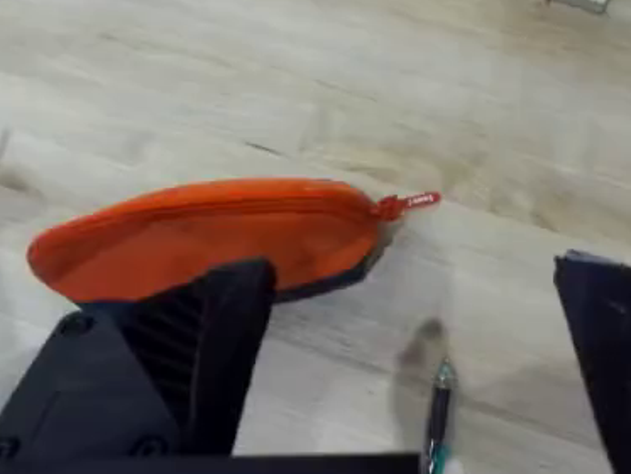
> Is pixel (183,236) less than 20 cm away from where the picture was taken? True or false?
False.
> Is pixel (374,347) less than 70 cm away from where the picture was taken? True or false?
True.
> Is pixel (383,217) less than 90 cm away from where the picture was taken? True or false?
True.
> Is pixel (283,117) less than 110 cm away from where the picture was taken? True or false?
True.
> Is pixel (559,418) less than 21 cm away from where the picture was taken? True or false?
False.
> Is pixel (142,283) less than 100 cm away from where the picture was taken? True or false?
True.
